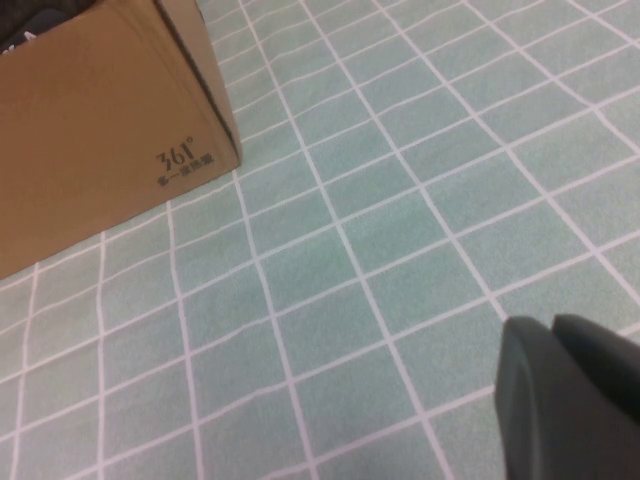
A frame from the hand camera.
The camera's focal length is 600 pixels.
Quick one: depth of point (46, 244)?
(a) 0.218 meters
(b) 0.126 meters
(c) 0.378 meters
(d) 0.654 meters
c
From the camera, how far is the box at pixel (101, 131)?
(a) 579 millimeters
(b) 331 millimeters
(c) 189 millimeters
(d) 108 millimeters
b
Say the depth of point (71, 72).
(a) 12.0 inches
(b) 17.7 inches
a
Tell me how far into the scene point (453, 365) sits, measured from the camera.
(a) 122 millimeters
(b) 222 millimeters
b
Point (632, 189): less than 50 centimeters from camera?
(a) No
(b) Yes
b
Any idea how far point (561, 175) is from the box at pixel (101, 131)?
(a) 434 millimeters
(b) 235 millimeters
b
